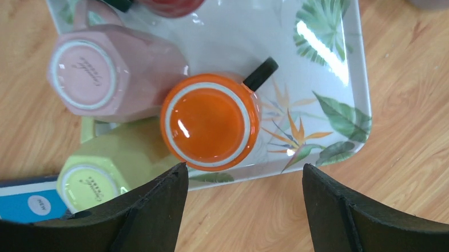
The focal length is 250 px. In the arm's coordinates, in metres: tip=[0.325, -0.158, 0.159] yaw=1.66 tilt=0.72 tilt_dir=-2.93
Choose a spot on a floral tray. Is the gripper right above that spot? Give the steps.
Floral tray: pixel (302, 31)
Going straight down, the gripper lands at: (251, 148)
Error right in the picture ≈ 0.044 m
Error up in the picture ≈ 0.111 m
Picture right, in the arm's axes = (cos(yaw), sin(yaw)) = (cos(1.66), sin(1.66)) = (-0.089, 0.996)
Picture up, in the arm's axes = (-sin(yaw), cos(yaw)) = (-0.996, -0.089)
Move = error right · picture right + error up · picture up = 0.044 · (-0.089, 0.996) + 0.111 · (-0.996, -0.089) = (-0.114, 0.034) m
Target = tip + move = (0.325, -0.158) + (-0.114, 0.034) = (0.211, -0.124) m
Distance to move = √((-0.114)² + 0.034²) = 0.119 m
Lined up (within 0.02 m)? 0.119 ≥ 0.02, so no
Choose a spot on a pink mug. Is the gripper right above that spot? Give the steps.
Pink mug: pixel (116, 67)
Going straight down, the gripper lands at: (251, 148)
Error right in the picture ≈ -0.092 m
Error up in the picture ≈ 0.060 m
Picture right, in the arm's axes = (cos(yaw), sin(yaw)) = (cos(1.66), sin(1.66)) = (-0.089, 0.996)
Picture up, in the arm's axes = (-sin(yaw), cos(yaw)) = (-0.996, -0.089)
Move = error right · picture right + error up · picture up = -0.092 · (-0.089, 0.996) + 0.060 · (-0.996, -0.089) = (-0.052, -0.097) m
Target = tip + move = (0.325, -0.158) + (-0.052, -0.097) = (0.273, -0.255) m
Distance to move = √((-0.052)² + (-0.097)²) = 0.110 m
Lined up (within 0.02 m)? 0.110 ≥ 0.02, so no
